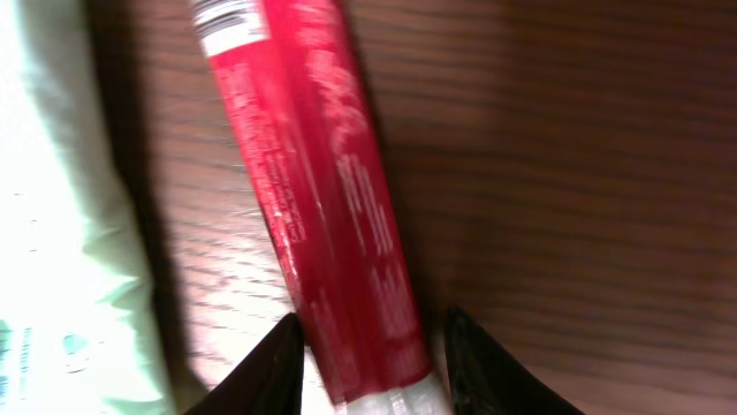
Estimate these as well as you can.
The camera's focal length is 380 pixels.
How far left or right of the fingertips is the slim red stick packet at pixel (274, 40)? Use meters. Left by 0.019 m
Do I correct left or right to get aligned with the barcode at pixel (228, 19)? Left
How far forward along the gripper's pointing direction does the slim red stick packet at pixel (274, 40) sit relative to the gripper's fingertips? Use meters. 0.014 m
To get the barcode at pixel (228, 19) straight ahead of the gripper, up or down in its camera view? Up
